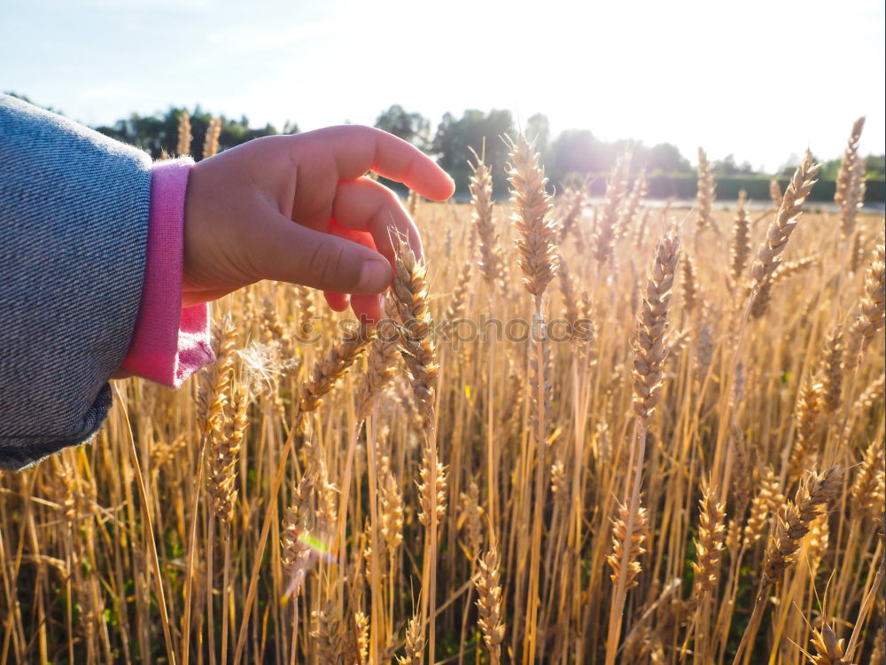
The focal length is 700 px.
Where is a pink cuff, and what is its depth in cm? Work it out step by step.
Location: (160, 302)
Opposite edges: (166, 384), (169, 160)
Size in the image = √((169 − 166)² + (384 − 160)²) = 224 px
True size ≈ 8.5 cm
Depth = focal length × true size ÷ size in the image = 700 × 8.5 ÷ 224 = 26.6 cm
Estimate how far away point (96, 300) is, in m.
0.245
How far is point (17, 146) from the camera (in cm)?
23.8
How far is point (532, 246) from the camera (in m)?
0.295
